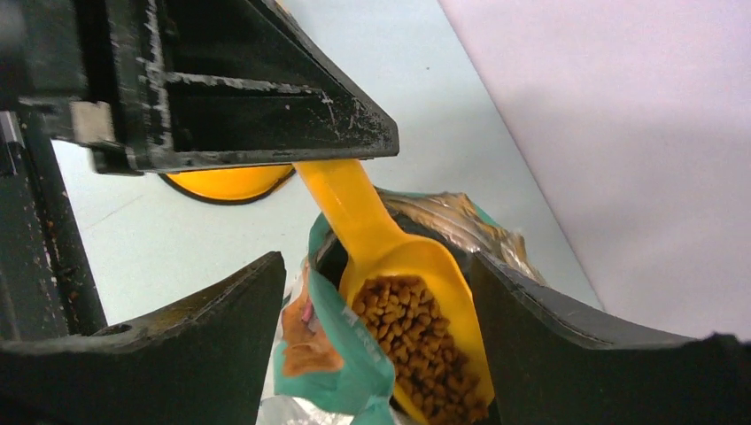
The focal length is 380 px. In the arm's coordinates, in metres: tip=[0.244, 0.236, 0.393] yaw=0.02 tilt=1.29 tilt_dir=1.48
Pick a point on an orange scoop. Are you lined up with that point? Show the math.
Orange scoop: at (398, 257)
Spot straight below the gripper: (371, 261)
Error right in the picture ≈ 0.013 m
Error up in the picture ≈ 0.003 m
Picture right, in the arm's axes = (cos(yaw), sin(yaw)) = (cos(0.02), sin(0.02)) = (1.000, 0.020)
Picture up, in the arm's axes = (-sin(yaw), cos(yaw)) = (-0.020, 1.000)
Move = error right × picture right + error up × picture up = 0.013 × (1.000, 0.020) + 0.003 × (-0.020, 1.000) = (0.013, 0.003) m
Target = tip + move = (0.244, 0.236) + (0.013, 0.003) = (0.257, 0.239) m
Length of the move = √(0.013² + 0.003²) = 0.013 m
Lined up (within 0.02 m)? 0.013 < 0.02, so yes
